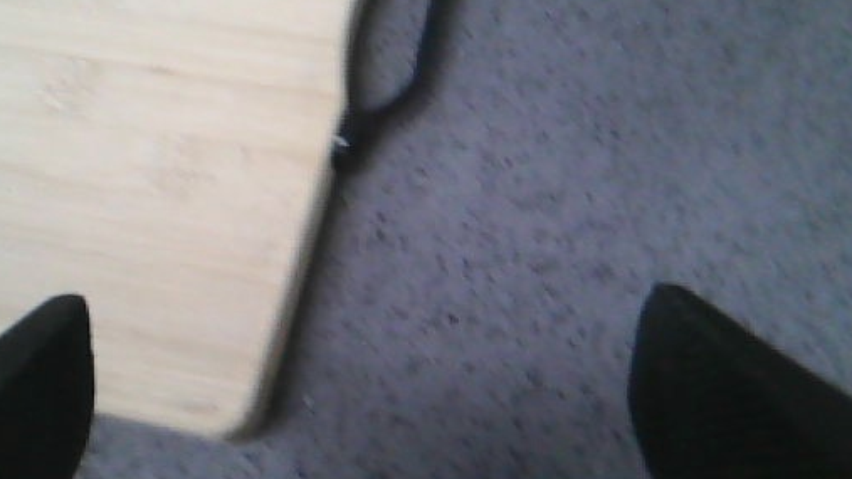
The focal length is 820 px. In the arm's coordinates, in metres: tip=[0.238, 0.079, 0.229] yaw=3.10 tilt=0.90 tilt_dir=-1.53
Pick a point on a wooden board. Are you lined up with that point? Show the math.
Wooden board: at (86, 68)
Where the gripper would land if lowered straight down: (423, 467)
Offset right in the image ≈ -0.097 m
Offset up in the image ≈ 0.116 m
Image right, in the arm's axes = (cos(yaw), sin(yaw)) = (cos(3.10), sin(3.10)) = (-0.999, 0.042)
Image up, in the arm's axes = (-sin(yaw), cos(yaw)) = (-0.042, -0.999)
Move = offset right × image right + offset up × image up = -0.097 × (-0.999, 0.042) + 0.116 × (-0.042, -0.999) = (0.092, -0.120) m
Target = tip + move = (0.238, 0.079) + (0.092, -0.120) = (0.330, -0.041) m
Distance to move = √(0.092² + (-0.120)²) = 0.151 m
Lined up (within 0.02 m)? 0.151 ≥ 0.02, so no
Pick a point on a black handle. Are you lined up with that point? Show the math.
Black handle: at (362, 121)
Where the gripper would land if lowered straight down: (423, 467)
Offset right in the image ≈ -0.012 m
Offset up in the image ≈ 0.094 m
Image right, in the arm's axes = (cos(yaw), sin(yaw)) = (cos(3.10), sin(3.10)) = (-0.999, 0.042)
Image up, in the arm's axes = (-sin(yaw), cos(yaw)) = (-0.042, -0.999)
Move = offset right × image right + offset up × image up = -0.012 × (-0.999, 0.042) + 0.094 × (-0.042, -0.999) = (0.008, -0.094) m
Target = tip + move = (0.238, 0.079) + (0.008, -0.094) = (0.246, -0.015) m
Distance to move = √(0.008² + (-0.094)²) = 0.094 m
Lined up (within 0.02 m)? 0.094 ≥ 0.02, so no
